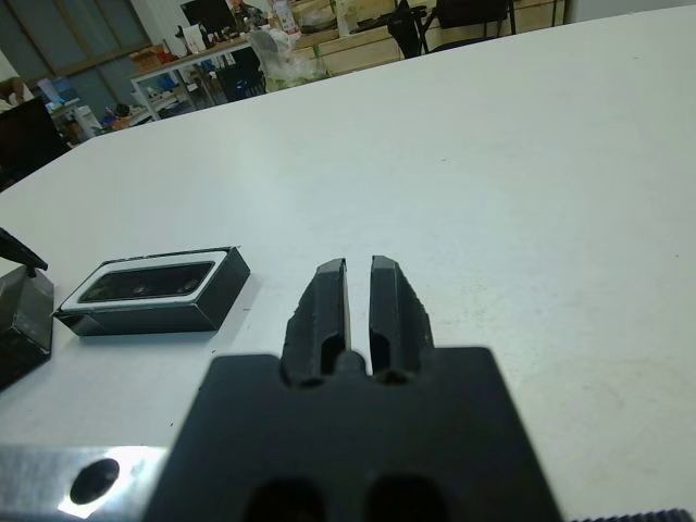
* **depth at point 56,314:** 8 inches
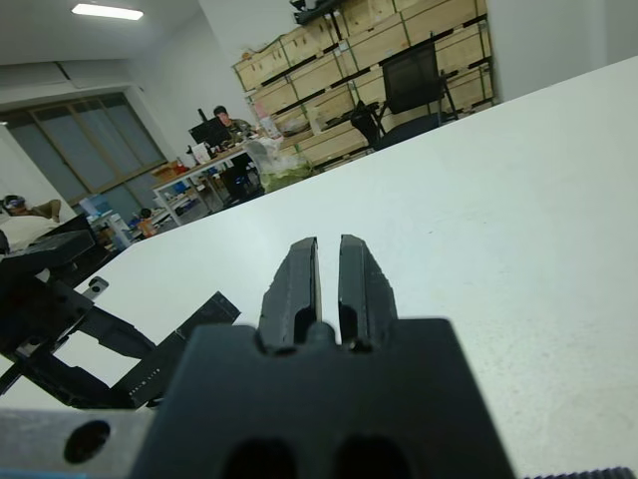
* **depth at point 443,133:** 22 inches
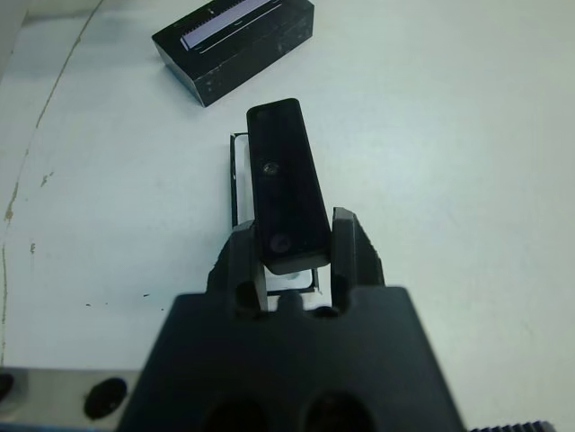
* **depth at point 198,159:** 8 inches
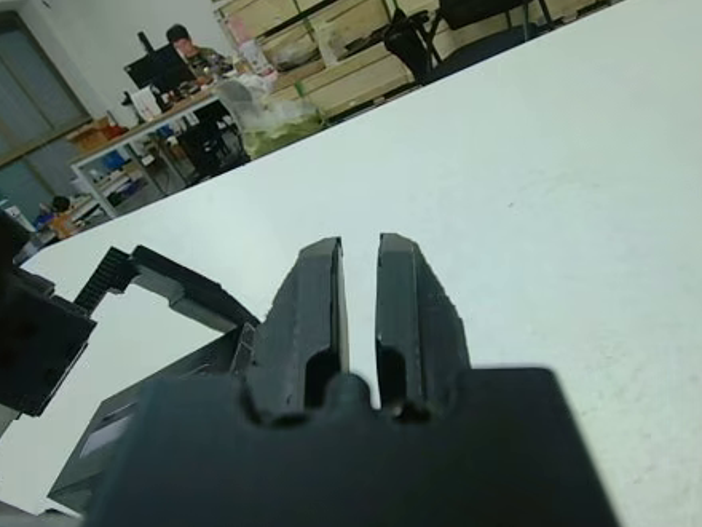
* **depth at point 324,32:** 96 inches
